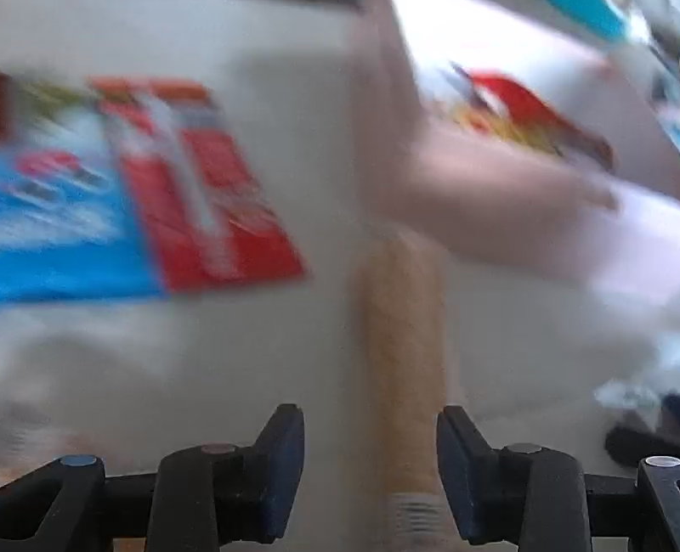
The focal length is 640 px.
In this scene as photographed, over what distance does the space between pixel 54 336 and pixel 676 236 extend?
30.5 cm

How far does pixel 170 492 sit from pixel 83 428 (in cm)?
11.7

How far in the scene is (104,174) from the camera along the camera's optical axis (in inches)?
9.72

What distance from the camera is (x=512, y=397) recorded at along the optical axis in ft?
0.856

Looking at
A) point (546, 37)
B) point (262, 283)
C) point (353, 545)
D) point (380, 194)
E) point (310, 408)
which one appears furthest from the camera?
point (546, 37)

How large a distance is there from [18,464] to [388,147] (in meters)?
0.211

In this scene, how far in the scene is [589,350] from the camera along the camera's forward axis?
0.299 metres

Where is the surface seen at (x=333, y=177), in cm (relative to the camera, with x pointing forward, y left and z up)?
(32.1, 0.3, 5.0)

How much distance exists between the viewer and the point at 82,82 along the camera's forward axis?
279 mm

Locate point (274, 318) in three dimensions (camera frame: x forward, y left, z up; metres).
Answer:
(0.245, 0.026, -0.016)

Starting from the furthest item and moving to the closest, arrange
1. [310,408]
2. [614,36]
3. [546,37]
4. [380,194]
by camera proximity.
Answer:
[614,36], [546,37], [380,194], [310,408]

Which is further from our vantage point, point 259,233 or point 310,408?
point 259,233

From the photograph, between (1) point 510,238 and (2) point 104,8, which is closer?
(1) point 510,238

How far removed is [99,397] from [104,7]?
0.913 feet

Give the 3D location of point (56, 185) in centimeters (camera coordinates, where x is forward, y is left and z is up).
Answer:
(23.2, 11.2, 3.5)

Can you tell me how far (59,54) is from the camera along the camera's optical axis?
313 mm

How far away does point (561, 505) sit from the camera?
0.264 ft

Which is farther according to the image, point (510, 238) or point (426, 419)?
point (510, 238)

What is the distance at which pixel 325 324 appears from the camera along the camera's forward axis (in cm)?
25.3

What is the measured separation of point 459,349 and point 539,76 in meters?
0.274

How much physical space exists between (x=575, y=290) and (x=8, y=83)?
0.306 metres

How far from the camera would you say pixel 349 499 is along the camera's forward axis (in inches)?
8.00

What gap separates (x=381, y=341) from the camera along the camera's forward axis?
0.237m
